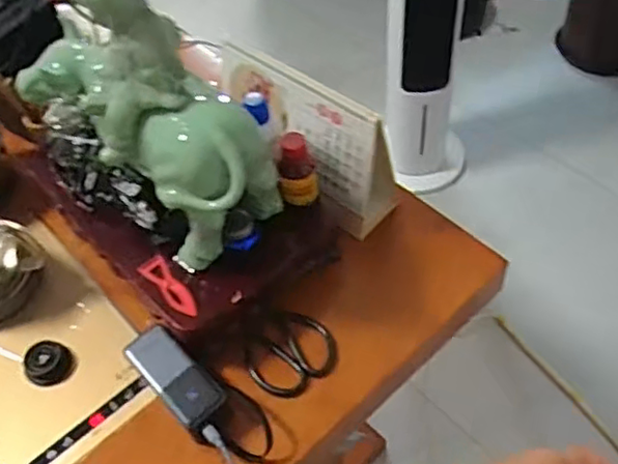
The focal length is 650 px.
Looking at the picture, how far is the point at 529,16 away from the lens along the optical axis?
214.4 centimetres

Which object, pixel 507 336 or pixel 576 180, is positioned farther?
pixel 576 180

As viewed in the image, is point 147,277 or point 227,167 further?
point 147,277

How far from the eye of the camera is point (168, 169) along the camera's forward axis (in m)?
0.649

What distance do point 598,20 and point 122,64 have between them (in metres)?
1.850

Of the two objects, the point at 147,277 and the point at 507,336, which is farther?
the point at 507,336

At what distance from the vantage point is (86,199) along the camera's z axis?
0.821m

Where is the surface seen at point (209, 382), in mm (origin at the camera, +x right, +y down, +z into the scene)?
(-108, 165, 711)

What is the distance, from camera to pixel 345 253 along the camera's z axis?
879 millimetres

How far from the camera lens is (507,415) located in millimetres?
1423

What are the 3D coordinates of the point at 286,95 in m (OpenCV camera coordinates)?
(-0.028, -0.171, 0.816)

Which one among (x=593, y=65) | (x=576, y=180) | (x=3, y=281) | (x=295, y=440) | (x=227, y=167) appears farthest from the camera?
(x=593, y=65)

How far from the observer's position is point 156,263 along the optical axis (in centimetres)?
76.0

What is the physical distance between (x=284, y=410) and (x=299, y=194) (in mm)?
247

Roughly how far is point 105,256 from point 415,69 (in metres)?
0.996

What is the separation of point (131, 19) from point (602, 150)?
57.91 inches

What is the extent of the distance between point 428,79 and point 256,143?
3.340 feet

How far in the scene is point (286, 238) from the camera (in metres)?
0.795

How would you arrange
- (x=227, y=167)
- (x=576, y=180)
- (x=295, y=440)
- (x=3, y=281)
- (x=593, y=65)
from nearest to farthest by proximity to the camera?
(x=227, y=167) < (x=295, y=440) < (x=3, y=281) < (x=576, y=180) < (x=593, y=65)

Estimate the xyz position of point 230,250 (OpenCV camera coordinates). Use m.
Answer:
(-0.091, 0.021, 0.756)

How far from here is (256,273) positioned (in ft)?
2.572

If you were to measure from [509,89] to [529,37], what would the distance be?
0.175 metres

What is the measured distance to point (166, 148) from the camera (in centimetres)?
64.5
